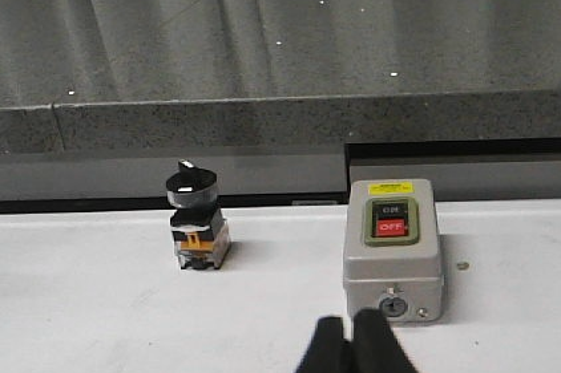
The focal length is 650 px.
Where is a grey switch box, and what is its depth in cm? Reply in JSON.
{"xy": [391, 259], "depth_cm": 37.4}
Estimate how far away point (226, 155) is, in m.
0.525
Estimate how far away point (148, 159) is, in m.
0.533
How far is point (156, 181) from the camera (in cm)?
54.4
